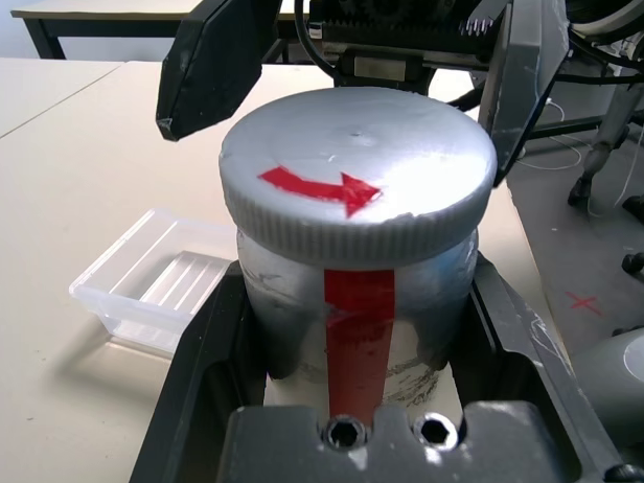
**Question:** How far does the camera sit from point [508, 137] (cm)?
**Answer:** 10.0 cm.

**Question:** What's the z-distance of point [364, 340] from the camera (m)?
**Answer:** 0.082 m.

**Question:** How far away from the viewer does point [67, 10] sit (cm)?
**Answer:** 122.9 cm.

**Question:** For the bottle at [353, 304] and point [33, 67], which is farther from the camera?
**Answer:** Point [33, 67].

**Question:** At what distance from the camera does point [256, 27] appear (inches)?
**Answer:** 5.1 in.

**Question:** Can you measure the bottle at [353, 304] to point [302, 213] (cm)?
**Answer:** 2.1 cm.

